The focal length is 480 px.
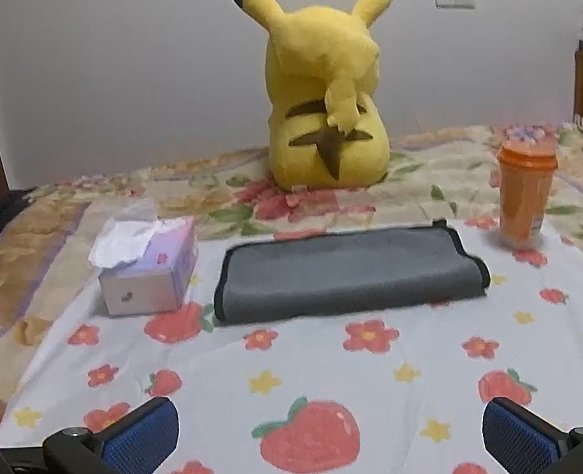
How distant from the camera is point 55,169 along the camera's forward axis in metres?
1.890

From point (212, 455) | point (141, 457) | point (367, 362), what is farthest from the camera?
point (367, 362)

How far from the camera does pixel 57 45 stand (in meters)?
1.674

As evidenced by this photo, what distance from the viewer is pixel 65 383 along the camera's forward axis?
0.420 m

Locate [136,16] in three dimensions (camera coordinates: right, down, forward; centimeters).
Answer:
(-62.0, -87.9, 166.0)

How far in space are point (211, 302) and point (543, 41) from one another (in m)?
1.930

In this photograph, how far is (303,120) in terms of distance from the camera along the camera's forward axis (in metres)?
0.866

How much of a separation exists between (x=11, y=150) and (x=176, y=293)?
1.790 metres

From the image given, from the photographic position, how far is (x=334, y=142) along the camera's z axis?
2.733ft

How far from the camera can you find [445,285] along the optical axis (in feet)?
1.619

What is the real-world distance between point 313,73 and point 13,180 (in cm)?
169.3

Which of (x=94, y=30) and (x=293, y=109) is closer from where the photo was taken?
(x=293, y=109)

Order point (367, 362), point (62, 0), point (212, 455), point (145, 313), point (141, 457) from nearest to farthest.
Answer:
1. point (141, 457)
2. point (212, 455)
3. point (367, 362)
4. point (145, 313)
5. point (62, 0)

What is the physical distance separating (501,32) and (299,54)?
1.388 meters

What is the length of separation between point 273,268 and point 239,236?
20.3 centimetres

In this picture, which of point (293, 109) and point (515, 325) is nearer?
point (515, 325)

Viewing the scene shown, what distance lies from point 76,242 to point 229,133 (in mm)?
1193

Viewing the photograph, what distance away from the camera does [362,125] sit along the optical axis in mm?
876

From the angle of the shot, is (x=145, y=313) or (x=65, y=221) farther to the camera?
(x=65, y=221)

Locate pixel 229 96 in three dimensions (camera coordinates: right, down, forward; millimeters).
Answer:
(-253, -561, 1820)

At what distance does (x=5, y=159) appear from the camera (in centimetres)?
184.7

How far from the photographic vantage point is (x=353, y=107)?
82.5 cm

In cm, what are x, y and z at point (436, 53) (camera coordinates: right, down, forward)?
(57.6, -76.6, 178.3)
